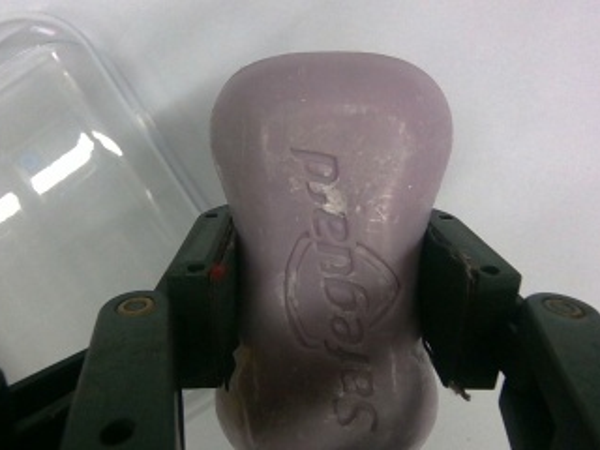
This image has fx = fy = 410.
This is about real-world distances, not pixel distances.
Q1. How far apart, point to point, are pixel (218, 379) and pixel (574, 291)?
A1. 14.4 centimeters

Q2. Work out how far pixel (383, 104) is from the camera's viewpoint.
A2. 7.3 centimeters

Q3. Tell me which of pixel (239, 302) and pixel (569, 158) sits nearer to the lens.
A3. Pixel (239, 302)

